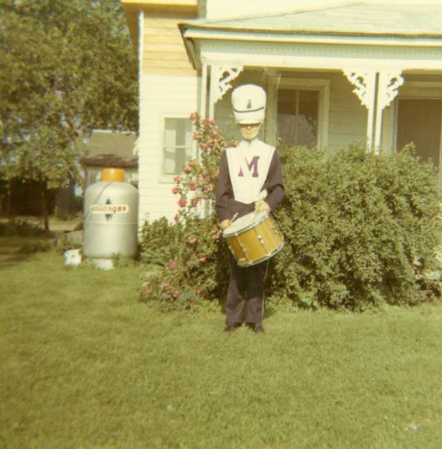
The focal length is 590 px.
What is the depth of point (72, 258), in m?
9.38
